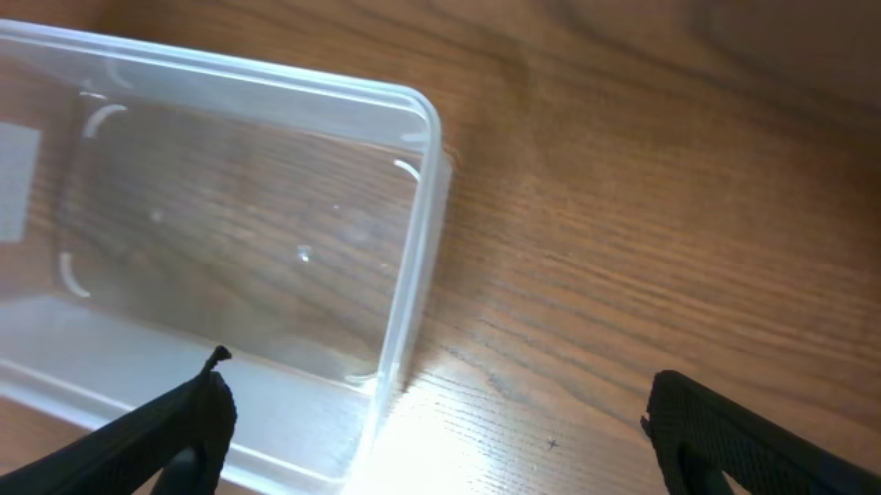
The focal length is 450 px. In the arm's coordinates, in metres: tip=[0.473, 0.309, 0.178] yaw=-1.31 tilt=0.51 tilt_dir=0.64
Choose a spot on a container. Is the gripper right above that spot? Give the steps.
Container: pixel (225, 183)
Where the gripper would land: (499, 315)
Gap right in the image ≈ -0.191 m
Gap up in the image ≈ 0.088 m
Image right, in the arm's axes = (cos(yaw), sin(yaw)) = (cos(-1.31), sin(-1.31)) = (0.258, -0.966)
Image up, in the arm's axes = (-sin(yaw), cos(yaw)) = (0.966, 0.258)
Move = gap right * image right + gap up * image up = -0.191 * (0.258, -0.966) + 0.088 * (0.966, 0.258) = (0.036, 0.207) m
Target = tip + move = (0.473, 0.309) + (0.036, 0.207) = (0.509, 0.516) m
Distance to move = sqrt(0.036^2 + 0.207^2) = 0.210 m
Lined up (within 0.02 m)? 0.210 >= 0.02, so no
